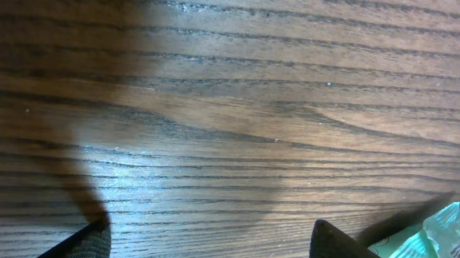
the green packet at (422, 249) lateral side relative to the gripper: right
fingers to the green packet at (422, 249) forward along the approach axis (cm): 3.3
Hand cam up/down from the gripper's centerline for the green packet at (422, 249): down
